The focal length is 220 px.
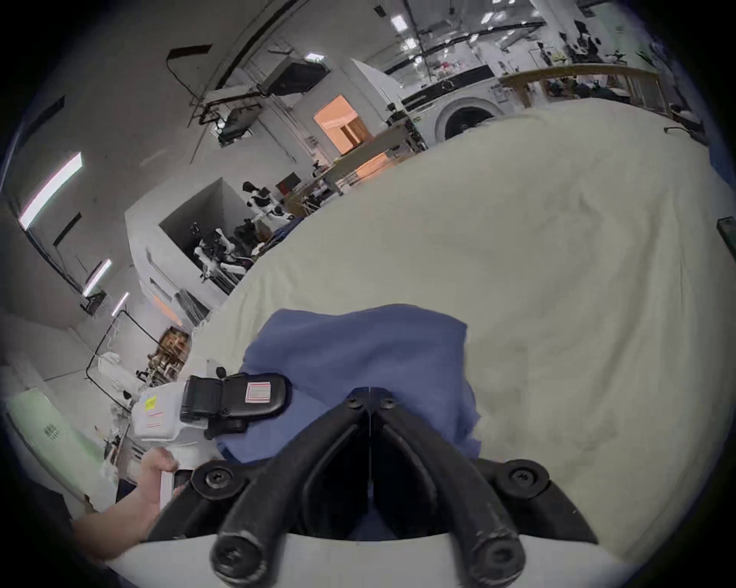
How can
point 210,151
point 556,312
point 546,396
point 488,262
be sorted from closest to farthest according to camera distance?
point 546,396, point 556,312, point 488,262, point 210,151

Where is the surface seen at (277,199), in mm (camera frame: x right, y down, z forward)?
(-2330, -2438, 4949)

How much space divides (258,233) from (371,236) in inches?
194.73

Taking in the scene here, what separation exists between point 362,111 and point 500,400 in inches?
259.85

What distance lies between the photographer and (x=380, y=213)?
1.449 feet

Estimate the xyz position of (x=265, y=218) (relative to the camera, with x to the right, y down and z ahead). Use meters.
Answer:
(-1.931, -1.426, 3.654)

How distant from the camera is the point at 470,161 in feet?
1.234

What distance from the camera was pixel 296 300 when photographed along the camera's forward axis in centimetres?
38.3

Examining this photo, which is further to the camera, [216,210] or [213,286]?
[216,210]

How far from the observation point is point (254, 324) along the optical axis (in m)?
0.445

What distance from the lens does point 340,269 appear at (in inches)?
14.24

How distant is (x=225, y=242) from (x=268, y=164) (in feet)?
11.098

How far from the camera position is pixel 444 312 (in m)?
0.177

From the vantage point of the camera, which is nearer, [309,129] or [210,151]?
[210,151]

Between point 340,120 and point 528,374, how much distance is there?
22.730 ft

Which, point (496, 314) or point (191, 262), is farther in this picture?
point (191, 262)

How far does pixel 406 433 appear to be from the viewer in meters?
0.076

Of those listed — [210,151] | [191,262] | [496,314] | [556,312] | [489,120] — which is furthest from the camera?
[210,151]

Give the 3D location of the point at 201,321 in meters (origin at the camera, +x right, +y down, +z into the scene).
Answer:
(-3.118, 0.518, 3.286)

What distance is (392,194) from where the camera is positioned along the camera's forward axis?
1.642 feet

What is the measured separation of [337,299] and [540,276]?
0.241 metres

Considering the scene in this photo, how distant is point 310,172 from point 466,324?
257.36 inches

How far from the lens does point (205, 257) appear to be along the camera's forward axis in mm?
2525
